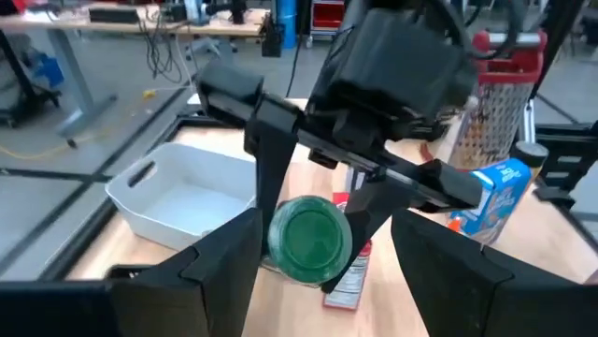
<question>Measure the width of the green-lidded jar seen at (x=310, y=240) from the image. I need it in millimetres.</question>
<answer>about 43 millimetres</answer>
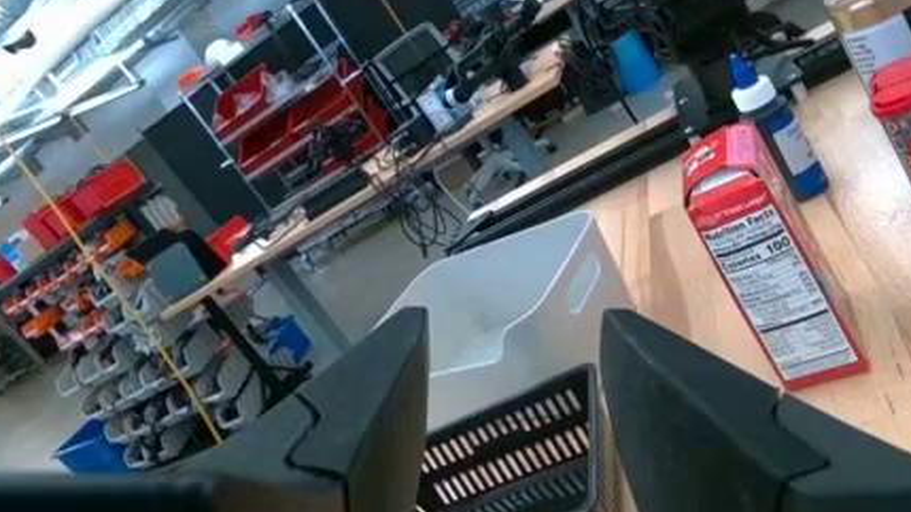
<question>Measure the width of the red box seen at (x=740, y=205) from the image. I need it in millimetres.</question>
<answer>about 44 millimetres</answer>
